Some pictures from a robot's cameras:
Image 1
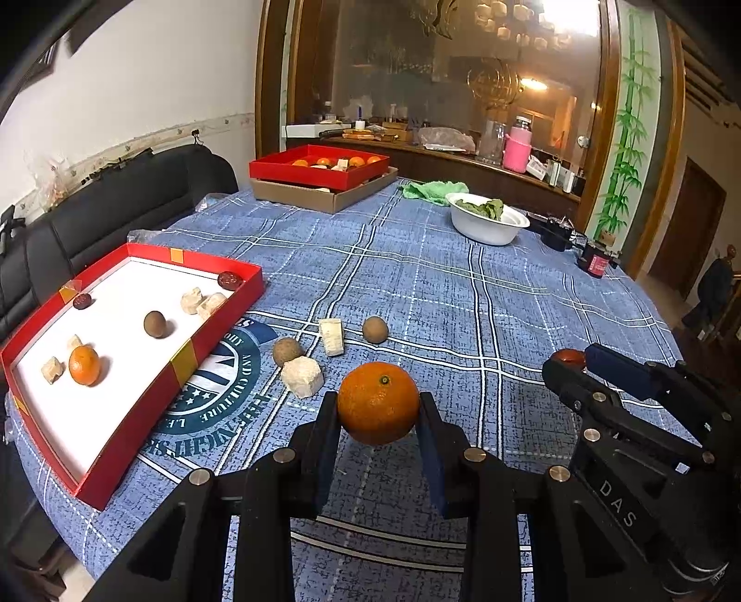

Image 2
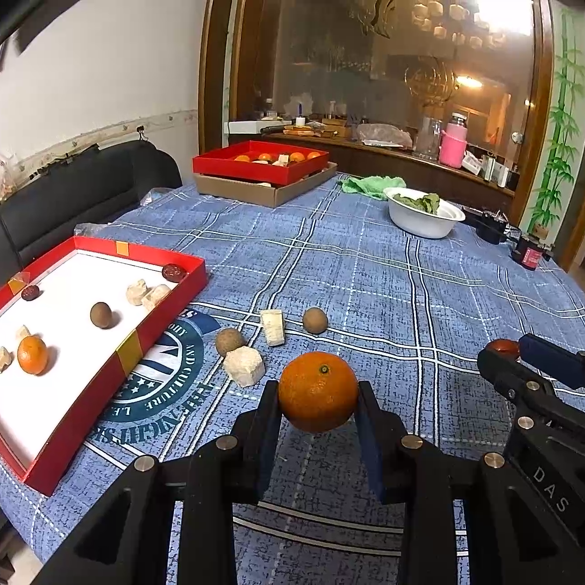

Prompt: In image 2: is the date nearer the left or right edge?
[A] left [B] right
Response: B

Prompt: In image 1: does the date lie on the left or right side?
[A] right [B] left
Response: A

